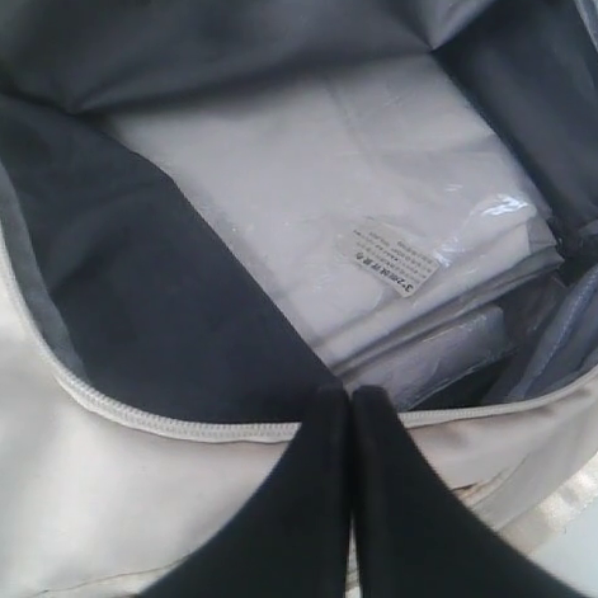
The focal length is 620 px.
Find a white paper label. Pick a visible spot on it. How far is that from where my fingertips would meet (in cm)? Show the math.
Where the fingertips would meet: pixel (349, 431), depth ≈ 12.0 cm
White paper label: pixel (375, 245), depth ≈ 33.4 cm
Forward = object depth - fingertip depth = 33.4 - 12.0 = 21.4 cm
Right of the fingertips ≈ 1.7 cm
Down from the fingertips ≈ -4.2 cm
Straight-line distance = sqrt(forward^2 + right^2 + down^2) = sqrt(21.4^2 + 1.7^2 + (-4.2)^2) = 21.9 cm
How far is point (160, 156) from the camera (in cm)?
34.4
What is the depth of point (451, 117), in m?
0.392
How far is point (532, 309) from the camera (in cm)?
35.1
